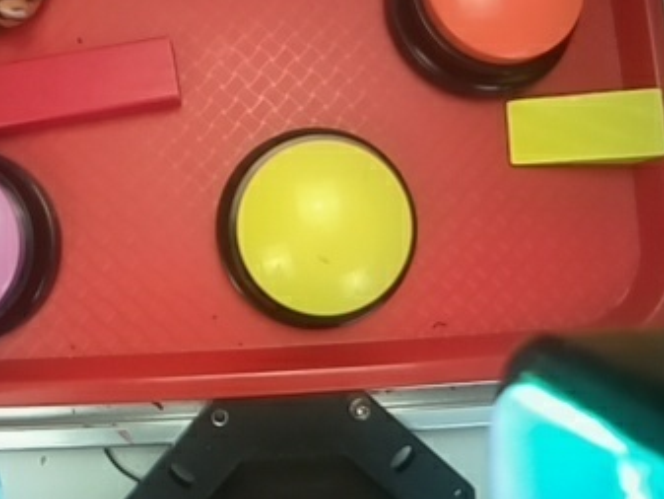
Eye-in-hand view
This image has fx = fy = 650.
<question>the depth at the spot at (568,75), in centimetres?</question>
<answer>30.5 centimetres</answer>
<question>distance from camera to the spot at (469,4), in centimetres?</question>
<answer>26.5 centimetres</answer>
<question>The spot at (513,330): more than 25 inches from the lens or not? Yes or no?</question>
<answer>No</answer>
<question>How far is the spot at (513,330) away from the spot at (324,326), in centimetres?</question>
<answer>8.4 centimetres</answer>
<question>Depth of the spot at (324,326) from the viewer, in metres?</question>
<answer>0.284 metres</answer>
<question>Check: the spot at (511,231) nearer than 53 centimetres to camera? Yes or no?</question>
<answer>Yes</answer>
